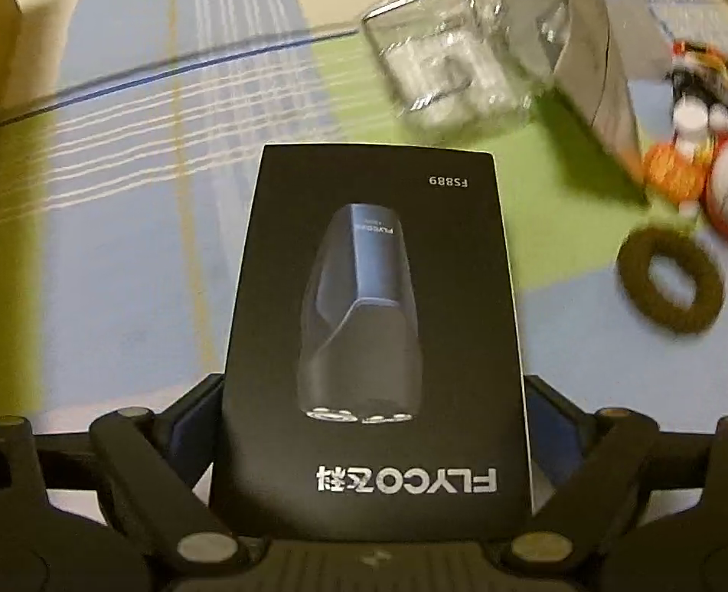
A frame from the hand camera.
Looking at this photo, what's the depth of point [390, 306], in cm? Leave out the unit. 14.7
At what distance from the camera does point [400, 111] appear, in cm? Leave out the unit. 25.3
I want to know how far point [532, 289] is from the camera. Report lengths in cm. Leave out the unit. 21.7
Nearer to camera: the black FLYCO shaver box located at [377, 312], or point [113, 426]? point [113, 426]
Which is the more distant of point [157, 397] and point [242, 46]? point [242, 46]
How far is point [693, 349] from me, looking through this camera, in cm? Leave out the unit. 20.2
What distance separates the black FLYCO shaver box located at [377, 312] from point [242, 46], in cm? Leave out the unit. 21.0
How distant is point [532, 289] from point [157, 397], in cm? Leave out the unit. 14.8
